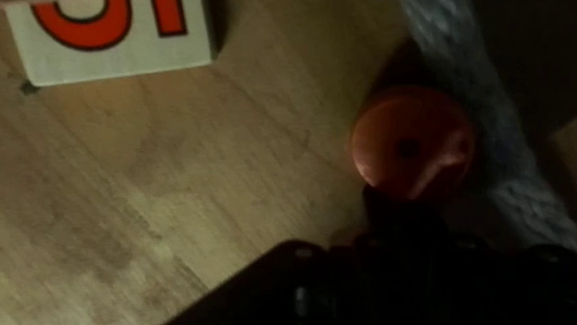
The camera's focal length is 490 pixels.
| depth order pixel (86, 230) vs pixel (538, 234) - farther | pixel (86, 230) |
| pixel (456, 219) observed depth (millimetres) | 163 |
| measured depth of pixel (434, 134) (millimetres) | 134 |
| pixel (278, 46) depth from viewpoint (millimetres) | 149 |
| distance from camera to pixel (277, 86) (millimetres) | 153 |
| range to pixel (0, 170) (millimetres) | 167 |
